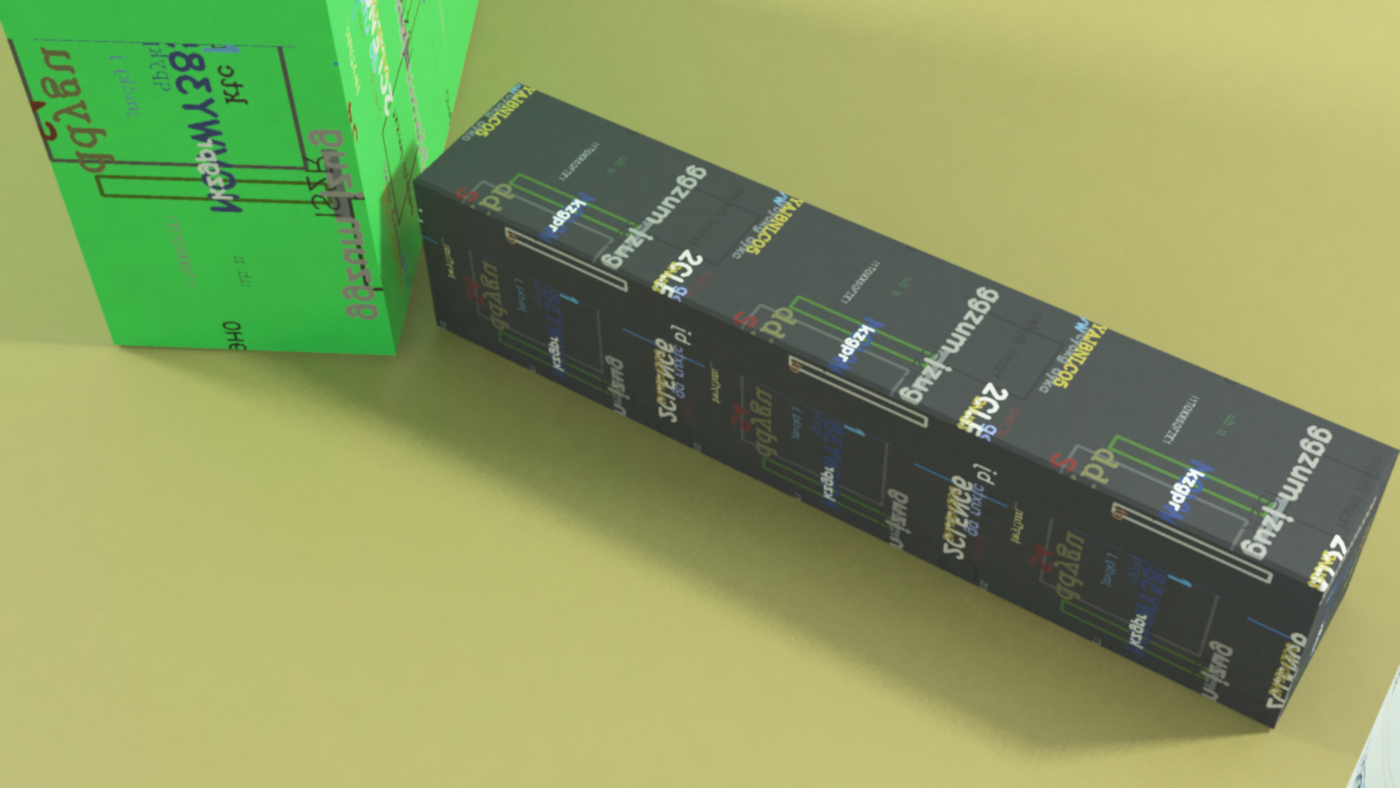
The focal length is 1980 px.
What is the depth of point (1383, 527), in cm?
39.8
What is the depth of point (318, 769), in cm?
36.6
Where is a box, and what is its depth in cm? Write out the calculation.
Location: (907, 396)
Edge pixels: (826, 513), (934, 256)
Size in the image = √((934 − 826)² + (513 − 256)²) = 279 px
Physical size ≈ 5.6 cm
Depth = focal length × physical size / size in the image = 1980 × 5.6 / 279 = 39.7 cm
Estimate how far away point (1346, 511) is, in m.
0.345
